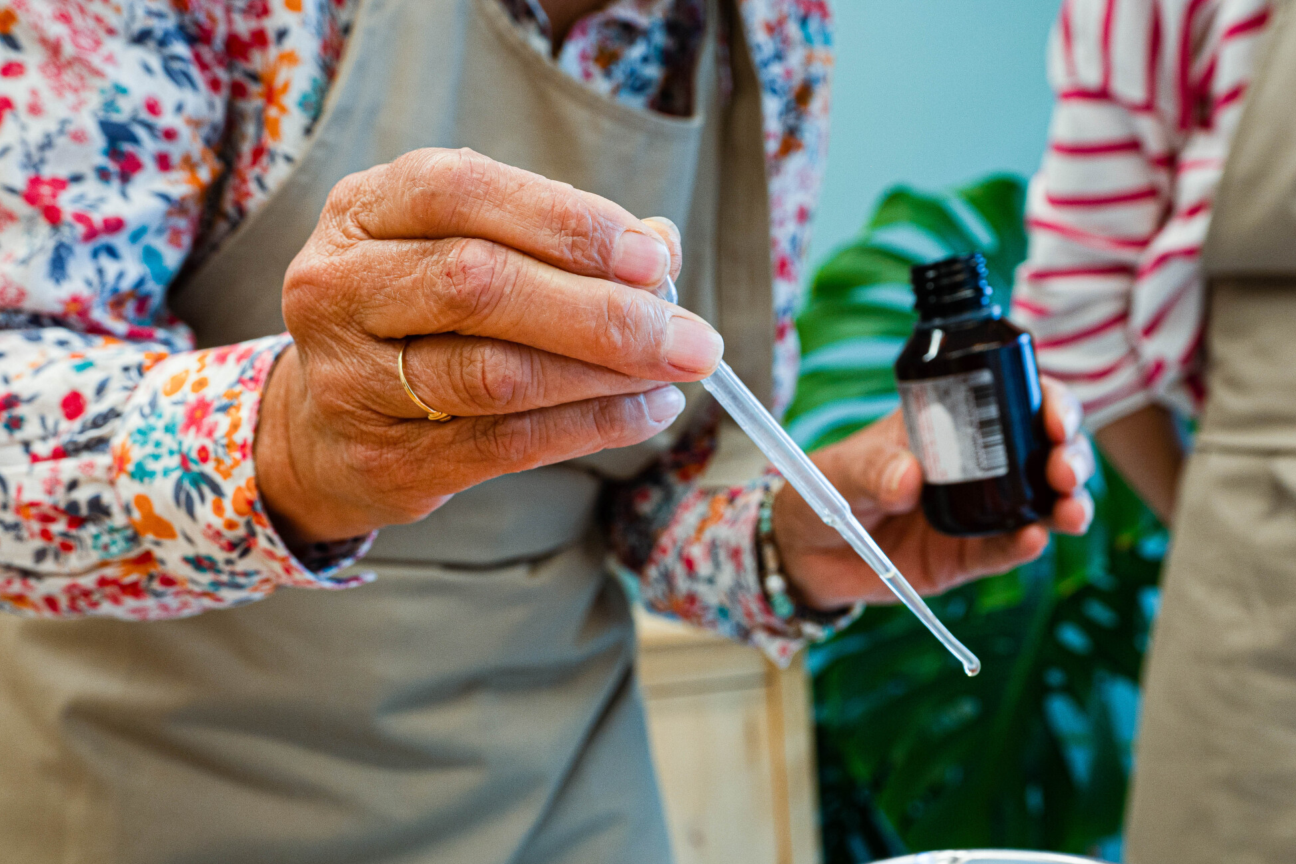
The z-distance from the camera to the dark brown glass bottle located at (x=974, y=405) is 26.0 inches.
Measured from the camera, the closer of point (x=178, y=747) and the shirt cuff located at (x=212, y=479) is the shirt cuff located at (x=212, y=479).
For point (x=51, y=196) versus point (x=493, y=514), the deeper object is point (x=493, y=514).
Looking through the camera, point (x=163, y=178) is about 26.3 inches away.
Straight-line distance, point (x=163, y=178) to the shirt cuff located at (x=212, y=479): 6.6 inches.
